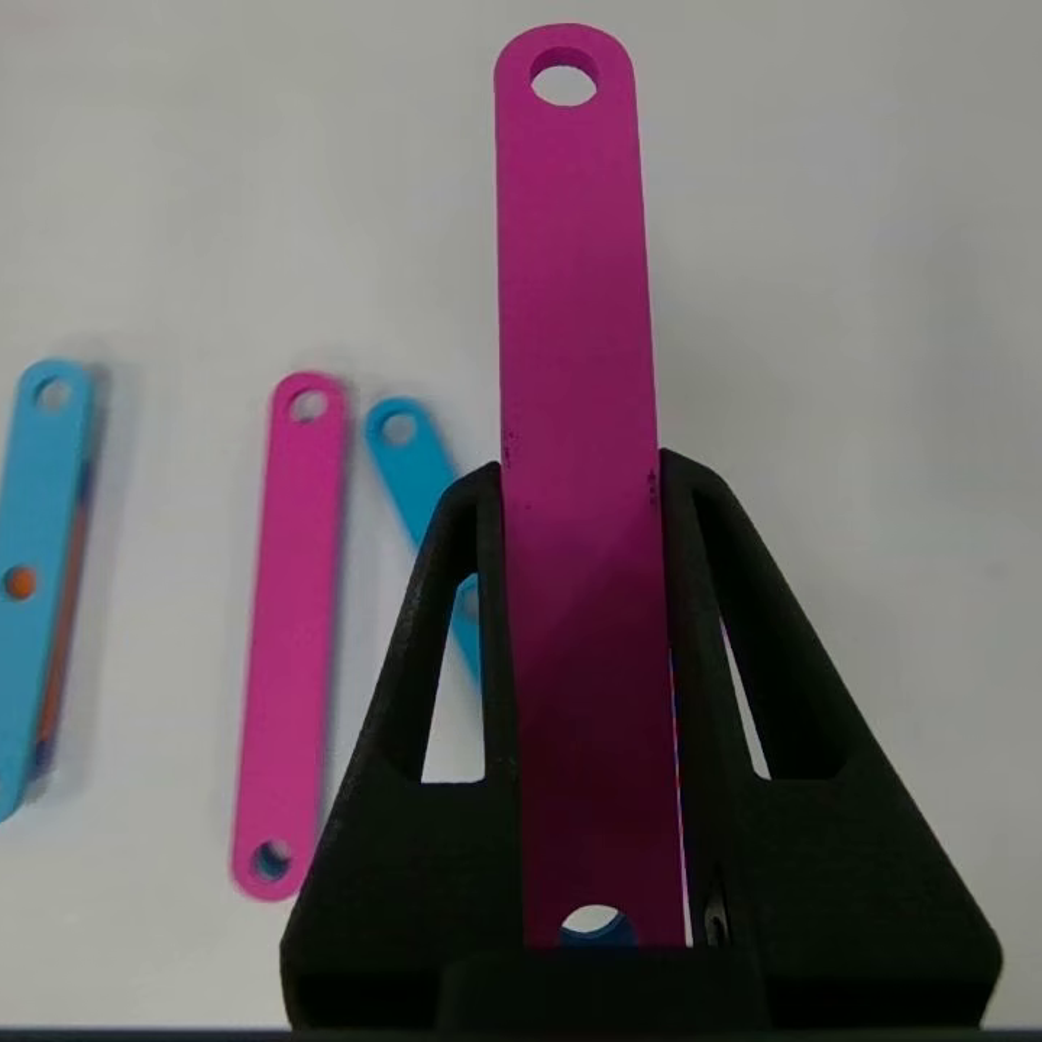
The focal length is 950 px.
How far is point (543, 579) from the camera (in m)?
0.125
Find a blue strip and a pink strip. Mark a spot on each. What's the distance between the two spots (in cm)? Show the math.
Blue strip: pixel (52, 424), depth ≈ 24.6 cm
Pink strip: pixel (303, 486), depth ≈ 23.9 cm
Offset in the image plane ≈ 6.9 cm
Depth offset = 24.6 - 23.9 = 0.7 cm
Distance = √(offset in the image plane² + depth offset²) = √(6.9² + 0.7²) = 6.9 cm
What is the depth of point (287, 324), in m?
0.260
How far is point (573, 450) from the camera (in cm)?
12.8
